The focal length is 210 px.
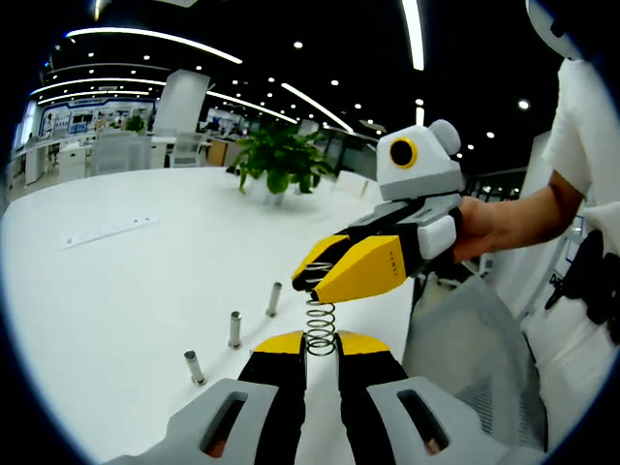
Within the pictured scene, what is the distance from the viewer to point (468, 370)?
182 mm

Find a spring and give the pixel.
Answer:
(321, 325)

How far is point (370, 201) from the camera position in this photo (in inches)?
60.50

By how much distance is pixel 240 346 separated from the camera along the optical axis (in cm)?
22.0

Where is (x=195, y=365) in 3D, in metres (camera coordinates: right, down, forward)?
(-0.112, 0.118, 0.135)

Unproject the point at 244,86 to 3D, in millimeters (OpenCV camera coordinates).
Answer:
(-2228, -4516, 4710)

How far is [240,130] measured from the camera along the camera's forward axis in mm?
5470

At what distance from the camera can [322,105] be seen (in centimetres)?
503.1

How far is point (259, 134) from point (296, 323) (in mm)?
646

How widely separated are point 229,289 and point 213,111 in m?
6.651

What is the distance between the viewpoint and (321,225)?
71.5 centimetres

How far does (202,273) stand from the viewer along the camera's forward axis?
0.314m

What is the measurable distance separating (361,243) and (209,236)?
41.6 cm

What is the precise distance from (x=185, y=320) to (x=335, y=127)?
20.814 feet

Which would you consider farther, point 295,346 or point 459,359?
point 459,359

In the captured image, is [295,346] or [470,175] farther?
[470,175]

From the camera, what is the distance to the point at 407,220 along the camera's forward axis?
0.126 m

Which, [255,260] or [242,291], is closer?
[242,291]
